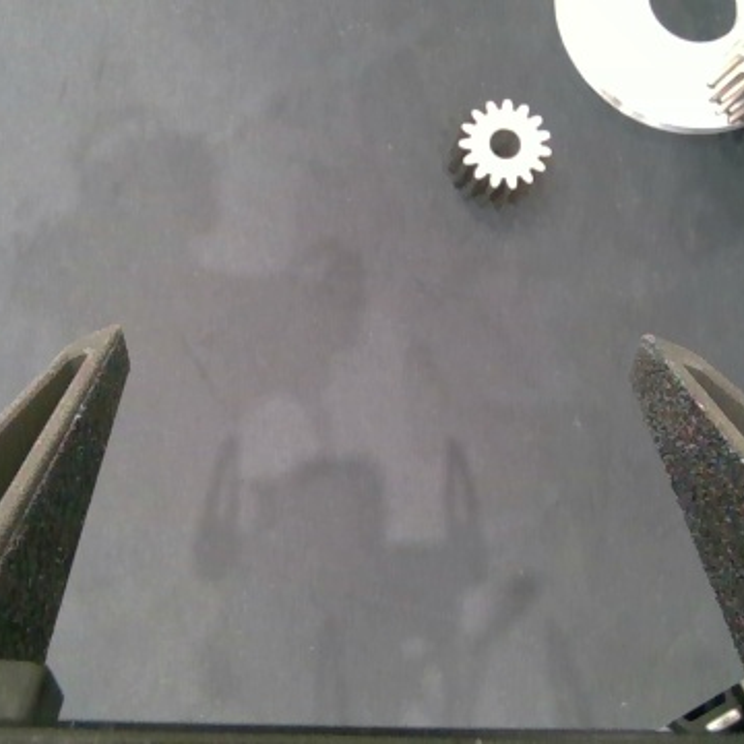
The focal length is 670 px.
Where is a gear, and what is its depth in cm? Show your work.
Location: (501, 153)
Endpoints: (484, 198), (519, 105)
Size in pixels = sqrt((519 - 484)^2 + (198 - 105)^2) = 99 px
True size ≈ 4.4 cm
Distance from the camera = focal length * true size / size in pixels = 670 * 4.4 / 99 = 29.8 cm
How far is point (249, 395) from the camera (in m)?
0.315
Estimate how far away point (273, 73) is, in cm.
33.0
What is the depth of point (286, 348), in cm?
31.8
